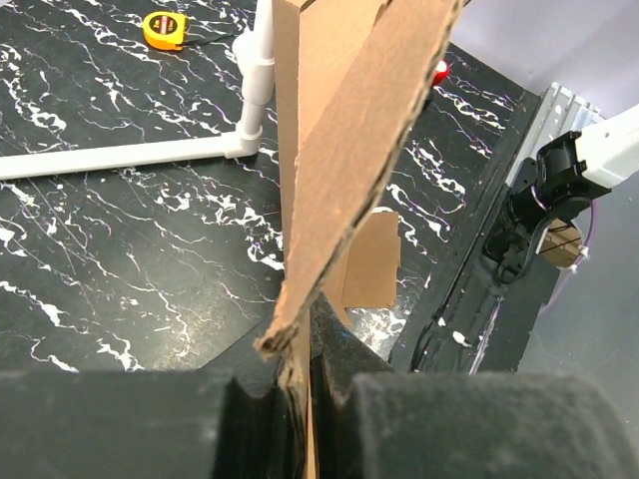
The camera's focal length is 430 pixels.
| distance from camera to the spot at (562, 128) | 749 mm |
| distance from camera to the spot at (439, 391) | 33 mm |
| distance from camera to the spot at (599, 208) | 695 mm |
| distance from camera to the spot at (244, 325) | 502 mm |
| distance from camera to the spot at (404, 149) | 654 mm |
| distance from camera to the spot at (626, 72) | 711 mm |
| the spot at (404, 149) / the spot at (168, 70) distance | 363 mm |
